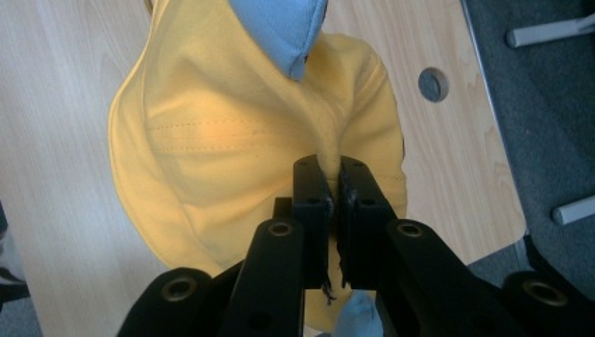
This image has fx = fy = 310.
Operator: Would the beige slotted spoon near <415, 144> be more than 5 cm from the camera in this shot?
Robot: I'd need a view that shows the beige slotted spoon, and this one doesn't.
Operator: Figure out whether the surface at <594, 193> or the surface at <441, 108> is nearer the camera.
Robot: The surface at <441, 108> is closer.
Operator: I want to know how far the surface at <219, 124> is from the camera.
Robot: Estimated at 13.0 cm.
